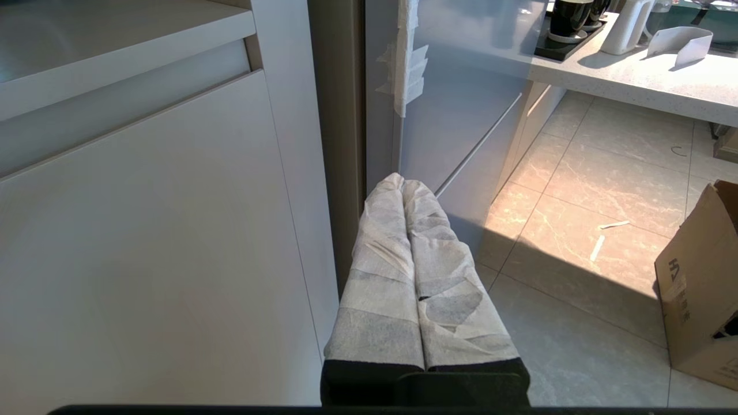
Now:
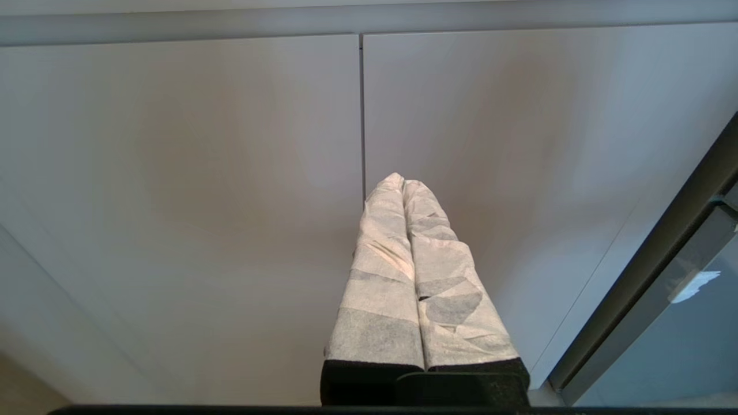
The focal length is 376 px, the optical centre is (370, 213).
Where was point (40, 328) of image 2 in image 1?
out of view
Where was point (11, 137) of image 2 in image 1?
out of view
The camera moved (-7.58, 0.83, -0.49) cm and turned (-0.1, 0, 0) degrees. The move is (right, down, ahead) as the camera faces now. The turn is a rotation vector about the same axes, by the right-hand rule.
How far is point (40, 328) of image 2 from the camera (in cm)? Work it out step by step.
In image 1: out of view, so can't triangulate
Depth ≈ 60.7 cm
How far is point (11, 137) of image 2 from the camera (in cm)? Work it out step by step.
In image 1: out of view, so can't triangulate
Depth ≈ 44.7 cm
